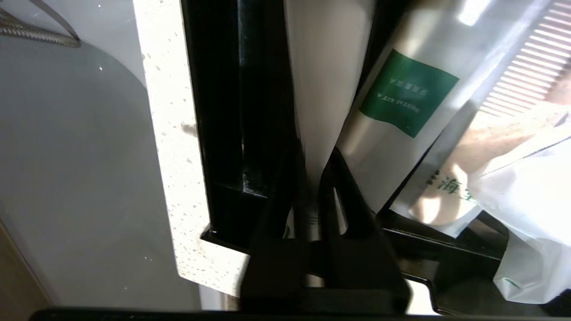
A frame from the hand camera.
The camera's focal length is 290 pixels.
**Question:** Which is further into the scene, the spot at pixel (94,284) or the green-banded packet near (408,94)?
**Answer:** spot at pixel (94,284)

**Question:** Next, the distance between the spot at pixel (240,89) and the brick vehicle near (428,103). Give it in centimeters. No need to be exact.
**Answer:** Not in frame.

